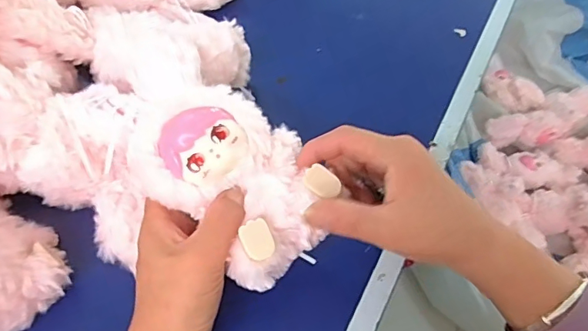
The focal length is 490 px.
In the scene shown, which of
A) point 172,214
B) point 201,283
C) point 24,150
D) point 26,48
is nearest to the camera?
point 201,283

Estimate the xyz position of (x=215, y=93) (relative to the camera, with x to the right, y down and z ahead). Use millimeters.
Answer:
(-55, -51, 342)

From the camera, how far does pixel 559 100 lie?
1.147 m

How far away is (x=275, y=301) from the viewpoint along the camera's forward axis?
0.376m

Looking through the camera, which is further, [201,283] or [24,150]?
[24,150]

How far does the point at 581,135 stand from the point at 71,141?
1140mm

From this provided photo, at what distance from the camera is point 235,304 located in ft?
1.192

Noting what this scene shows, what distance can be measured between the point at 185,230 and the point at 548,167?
938mm

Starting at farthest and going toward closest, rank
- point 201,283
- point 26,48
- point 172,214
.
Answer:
point 26,48 → point 172,214 → point 201,283

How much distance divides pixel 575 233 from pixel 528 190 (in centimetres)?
12.4

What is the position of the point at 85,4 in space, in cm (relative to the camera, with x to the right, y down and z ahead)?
(-22.2, -17.2, 51.8)

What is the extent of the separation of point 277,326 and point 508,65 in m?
1.131

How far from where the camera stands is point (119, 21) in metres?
0.451

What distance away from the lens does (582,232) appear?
979 millimetres

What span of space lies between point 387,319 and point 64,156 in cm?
65.2

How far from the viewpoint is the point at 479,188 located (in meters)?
0.972

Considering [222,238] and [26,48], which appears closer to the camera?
[222,238]

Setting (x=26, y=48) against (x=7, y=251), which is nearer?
(x=7, y=251)

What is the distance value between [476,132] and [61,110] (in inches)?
35.03

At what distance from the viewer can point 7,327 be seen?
33.1 cm

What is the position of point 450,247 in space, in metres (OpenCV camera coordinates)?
(0.100, 0.052, 0.310)

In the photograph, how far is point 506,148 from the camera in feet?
3.632

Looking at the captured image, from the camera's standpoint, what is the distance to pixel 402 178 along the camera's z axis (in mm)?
309
